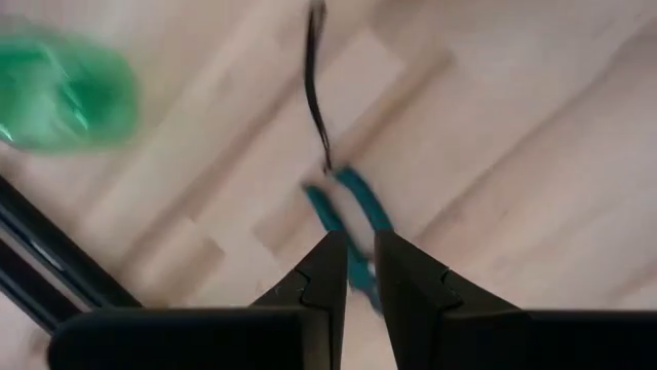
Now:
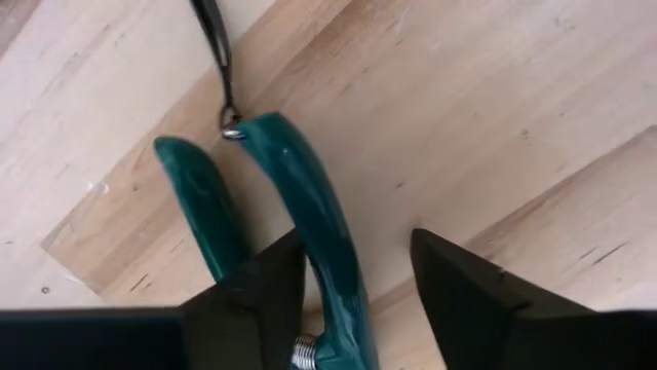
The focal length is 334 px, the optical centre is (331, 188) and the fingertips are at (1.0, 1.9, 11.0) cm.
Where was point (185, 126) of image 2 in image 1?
[308, 171]
